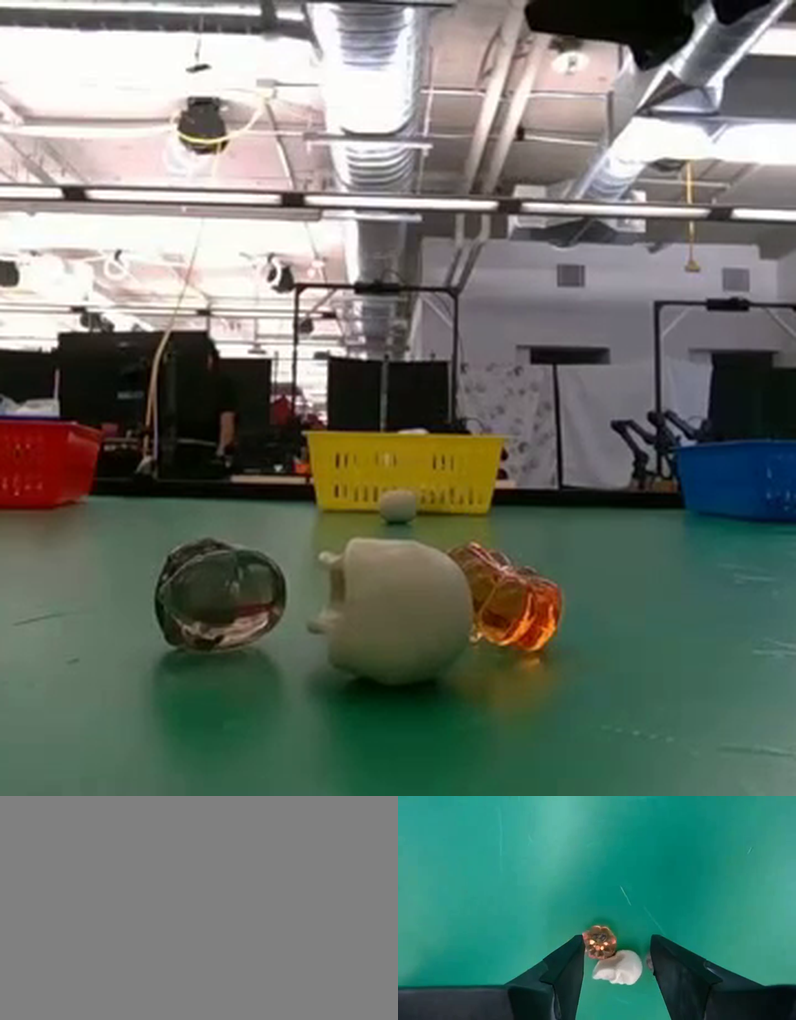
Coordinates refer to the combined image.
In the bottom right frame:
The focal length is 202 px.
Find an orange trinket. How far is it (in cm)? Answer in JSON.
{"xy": [598, 940], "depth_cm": 13.1}
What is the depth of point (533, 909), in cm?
13.3
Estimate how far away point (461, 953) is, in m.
0.14
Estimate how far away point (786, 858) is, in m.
0.12
